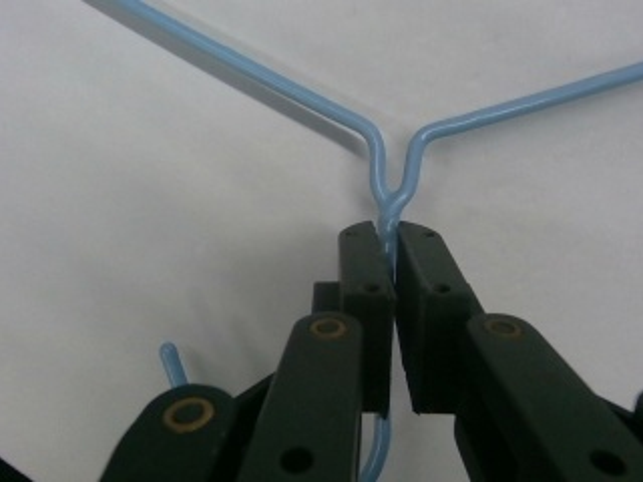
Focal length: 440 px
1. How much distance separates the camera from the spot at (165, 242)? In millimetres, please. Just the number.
132
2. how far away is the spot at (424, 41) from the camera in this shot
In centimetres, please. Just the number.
12.2
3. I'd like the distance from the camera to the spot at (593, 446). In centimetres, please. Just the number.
4.4
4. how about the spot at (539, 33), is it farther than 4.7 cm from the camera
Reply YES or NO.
YES
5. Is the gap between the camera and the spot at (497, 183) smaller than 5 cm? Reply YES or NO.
NO
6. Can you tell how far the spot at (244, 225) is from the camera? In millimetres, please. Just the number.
130
